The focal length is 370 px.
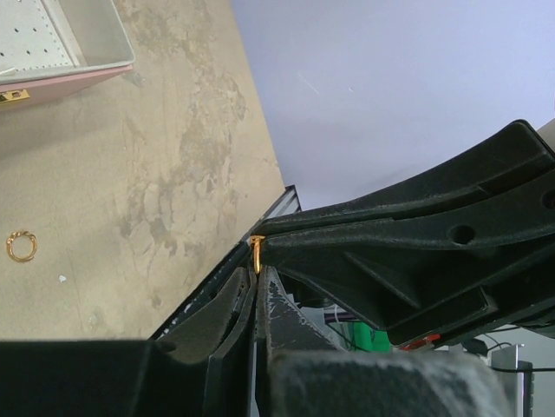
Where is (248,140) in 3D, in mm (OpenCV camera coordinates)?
(-51, -118, 651)

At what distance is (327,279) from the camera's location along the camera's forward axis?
0.167 metres

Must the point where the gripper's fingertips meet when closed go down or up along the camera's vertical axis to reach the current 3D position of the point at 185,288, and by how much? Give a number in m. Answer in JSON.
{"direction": "down", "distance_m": 0.065}

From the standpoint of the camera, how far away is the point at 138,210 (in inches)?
14.80

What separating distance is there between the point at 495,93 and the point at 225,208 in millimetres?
503

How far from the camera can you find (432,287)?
16.5cm

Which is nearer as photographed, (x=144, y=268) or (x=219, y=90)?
(x=144, y=268)

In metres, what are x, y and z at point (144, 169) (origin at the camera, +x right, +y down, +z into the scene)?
(-0.142, -0.041, 0.395)

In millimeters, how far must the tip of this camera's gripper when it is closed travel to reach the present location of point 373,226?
50

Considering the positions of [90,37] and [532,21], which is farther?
[532,21]

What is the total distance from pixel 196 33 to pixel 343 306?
0.504 m

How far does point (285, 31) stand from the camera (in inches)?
27.38

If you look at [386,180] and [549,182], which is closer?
[549,182]

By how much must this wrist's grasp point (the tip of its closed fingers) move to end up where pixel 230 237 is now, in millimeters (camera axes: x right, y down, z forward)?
(-60, 16, 389)

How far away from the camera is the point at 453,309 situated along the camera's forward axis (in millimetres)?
161

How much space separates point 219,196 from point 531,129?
0.420m

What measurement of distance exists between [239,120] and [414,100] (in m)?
0.319

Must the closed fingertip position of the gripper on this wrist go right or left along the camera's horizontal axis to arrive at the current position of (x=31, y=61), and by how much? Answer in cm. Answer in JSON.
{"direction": "left", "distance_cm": 13.3}

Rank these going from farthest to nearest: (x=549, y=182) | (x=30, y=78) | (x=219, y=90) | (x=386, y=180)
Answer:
(x=386, y=180)
(x=219, y=90)
(x=30, y=78)
(x=549, y=182)

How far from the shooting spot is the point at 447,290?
160 millimetres

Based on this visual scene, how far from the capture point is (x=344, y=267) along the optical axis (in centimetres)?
16.2

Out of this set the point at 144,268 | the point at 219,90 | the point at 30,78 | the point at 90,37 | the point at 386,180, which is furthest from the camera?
the point at 386,180

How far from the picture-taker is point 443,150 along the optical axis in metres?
0.697

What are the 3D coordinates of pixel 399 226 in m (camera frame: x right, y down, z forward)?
(0.048, 0.007, 0.148)

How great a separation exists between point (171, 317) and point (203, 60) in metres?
0.371

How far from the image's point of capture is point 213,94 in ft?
1.847

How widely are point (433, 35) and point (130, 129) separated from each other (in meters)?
0.529
